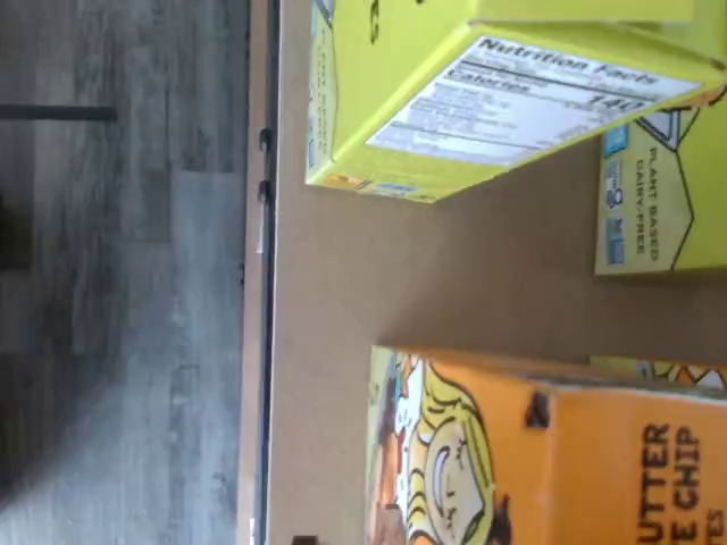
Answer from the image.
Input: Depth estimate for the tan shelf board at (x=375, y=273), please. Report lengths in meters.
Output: I'd say 0.250 meters.
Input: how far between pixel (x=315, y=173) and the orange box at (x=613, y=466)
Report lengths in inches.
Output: About 5.9 inches.
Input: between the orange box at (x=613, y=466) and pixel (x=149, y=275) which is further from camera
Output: Looks like pixel (x=149, y=275).
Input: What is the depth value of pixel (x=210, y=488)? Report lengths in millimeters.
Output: About 931 millimeters from the camera.
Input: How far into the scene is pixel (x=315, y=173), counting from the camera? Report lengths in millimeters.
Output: 229 millimeters, roughly.
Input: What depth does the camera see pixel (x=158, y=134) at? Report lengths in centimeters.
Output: 93.9 centimeters.
